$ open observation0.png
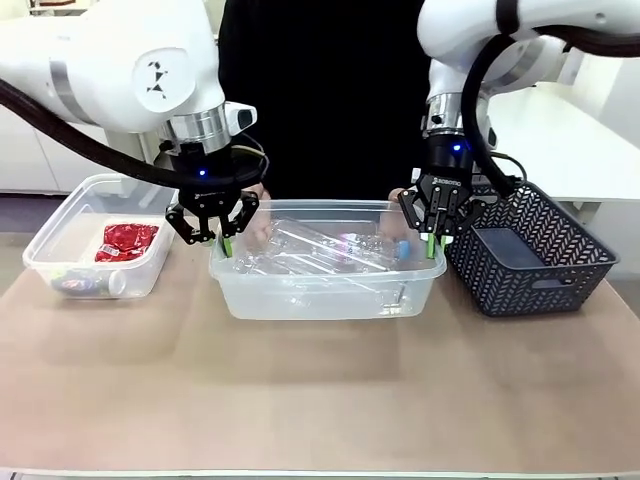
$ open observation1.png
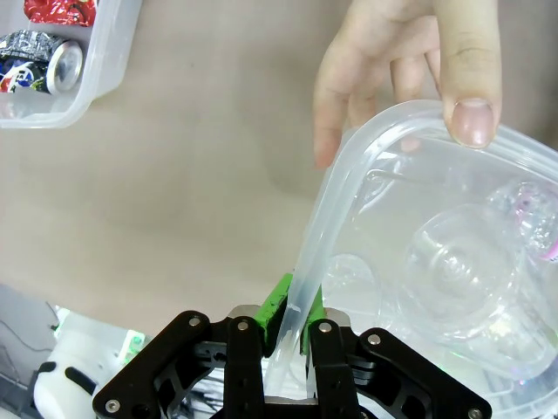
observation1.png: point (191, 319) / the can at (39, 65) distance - 298 millimetres
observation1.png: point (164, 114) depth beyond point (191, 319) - 161 millimetres
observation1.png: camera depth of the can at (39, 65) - 227 millimetres
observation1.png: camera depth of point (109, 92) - 254 millimetres
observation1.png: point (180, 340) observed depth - 99 millimetres
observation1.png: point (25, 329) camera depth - 1425 millimetres
